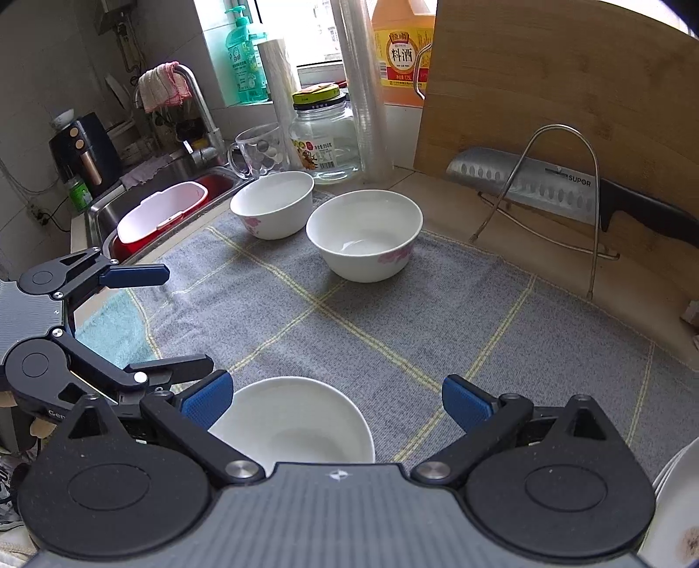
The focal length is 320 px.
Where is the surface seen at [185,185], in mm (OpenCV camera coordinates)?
(-342, -255, 637)

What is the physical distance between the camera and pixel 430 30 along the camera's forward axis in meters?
0.30

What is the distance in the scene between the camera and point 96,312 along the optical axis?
0.38 metres

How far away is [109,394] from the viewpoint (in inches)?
4.92

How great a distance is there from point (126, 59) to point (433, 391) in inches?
65.95

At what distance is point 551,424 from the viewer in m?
0.07

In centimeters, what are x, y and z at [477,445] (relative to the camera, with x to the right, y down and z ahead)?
(3.1, 3.2, 6.2)

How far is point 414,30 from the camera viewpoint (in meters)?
0.31

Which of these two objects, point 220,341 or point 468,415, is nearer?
point 468,415

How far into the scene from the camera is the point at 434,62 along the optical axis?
28.4 cm

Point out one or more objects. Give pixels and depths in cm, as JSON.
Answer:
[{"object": "tap", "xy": [197, 101], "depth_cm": 57.2}, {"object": "sink", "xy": [144, 206], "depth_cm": 61.5}]

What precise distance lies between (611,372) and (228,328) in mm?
359

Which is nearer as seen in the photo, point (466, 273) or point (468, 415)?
point (468, 415)

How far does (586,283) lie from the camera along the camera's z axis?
260 mm

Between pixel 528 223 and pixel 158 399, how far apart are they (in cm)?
39.8

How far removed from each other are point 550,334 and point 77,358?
33.6cm

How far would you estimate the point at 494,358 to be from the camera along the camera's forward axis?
235mm
